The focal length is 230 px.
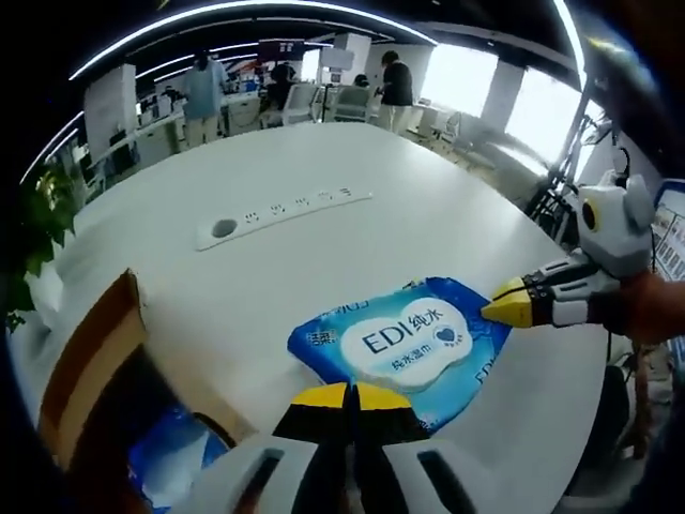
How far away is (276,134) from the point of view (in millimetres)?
610

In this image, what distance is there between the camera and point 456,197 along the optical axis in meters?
0.444

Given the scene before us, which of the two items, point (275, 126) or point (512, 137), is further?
point (512, 137)

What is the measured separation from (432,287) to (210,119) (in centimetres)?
256.9

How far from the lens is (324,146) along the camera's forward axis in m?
0.548

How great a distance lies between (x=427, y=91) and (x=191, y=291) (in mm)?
4991

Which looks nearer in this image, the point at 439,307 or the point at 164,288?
the point at 439,307

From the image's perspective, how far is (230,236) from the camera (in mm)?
281

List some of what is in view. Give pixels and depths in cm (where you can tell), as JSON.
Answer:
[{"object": "open cardboard shoe box", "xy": [91, 359]}, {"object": "white table", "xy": [321, 161], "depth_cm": 47.0}, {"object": "white power strip", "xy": [284, 212], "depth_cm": 32.5}]

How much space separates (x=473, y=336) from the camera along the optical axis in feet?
0.531

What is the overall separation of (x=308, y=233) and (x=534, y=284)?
0.271 meters

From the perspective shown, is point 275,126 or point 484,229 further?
point 275,126

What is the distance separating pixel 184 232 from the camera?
27.6 centimetres

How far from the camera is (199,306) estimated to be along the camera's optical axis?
8.14 inches

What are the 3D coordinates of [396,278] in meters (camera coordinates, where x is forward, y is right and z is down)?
(0.267, 0.052, 0.000)

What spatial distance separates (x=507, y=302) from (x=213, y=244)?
34.4 centimetres

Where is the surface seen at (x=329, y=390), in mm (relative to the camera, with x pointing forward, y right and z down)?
(97, -11, 52)

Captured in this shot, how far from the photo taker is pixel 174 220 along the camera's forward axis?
0.961ft
